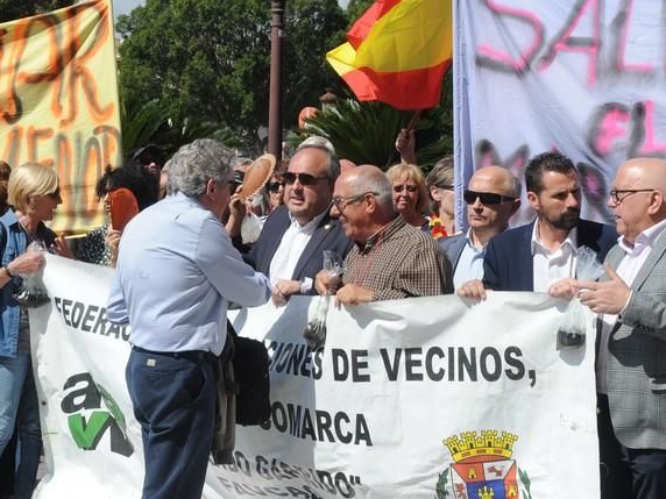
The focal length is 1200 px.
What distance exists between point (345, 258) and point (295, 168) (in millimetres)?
571

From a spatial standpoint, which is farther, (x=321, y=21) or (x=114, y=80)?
(x=321, y=21)

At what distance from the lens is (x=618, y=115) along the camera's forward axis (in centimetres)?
536

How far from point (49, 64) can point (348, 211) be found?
10.1ft

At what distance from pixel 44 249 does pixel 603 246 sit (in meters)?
2.74

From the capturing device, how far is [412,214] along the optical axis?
651cm

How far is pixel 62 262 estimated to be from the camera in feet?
18.6

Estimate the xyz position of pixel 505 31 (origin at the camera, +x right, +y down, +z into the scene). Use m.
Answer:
(0.83, -1.04, 5.74)

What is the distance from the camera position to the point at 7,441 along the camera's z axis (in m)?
5.82

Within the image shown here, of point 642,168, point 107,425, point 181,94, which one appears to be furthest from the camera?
point 181,94

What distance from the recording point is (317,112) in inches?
573

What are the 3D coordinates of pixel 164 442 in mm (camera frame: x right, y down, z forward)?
(-622, 714, 4404)

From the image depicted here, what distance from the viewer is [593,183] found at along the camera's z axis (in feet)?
17.8

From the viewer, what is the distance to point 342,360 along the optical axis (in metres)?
4.74

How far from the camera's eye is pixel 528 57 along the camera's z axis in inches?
222

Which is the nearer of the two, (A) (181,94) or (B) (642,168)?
(B) (642,168)

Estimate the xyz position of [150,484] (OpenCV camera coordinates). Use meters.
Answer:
(-0.68, 0.87, 4.43)

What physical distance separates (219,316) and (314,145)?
59.2 inches

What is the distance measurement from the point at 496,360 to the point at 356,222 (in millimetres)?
820

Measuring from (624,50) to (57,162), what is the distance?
3.35m

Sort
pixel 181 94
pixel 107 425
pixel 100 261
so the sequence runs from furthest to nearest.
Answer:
pixel 181 94
pixel 100 261
pixel 107 425

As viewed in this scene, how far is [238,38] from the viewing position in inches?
2311
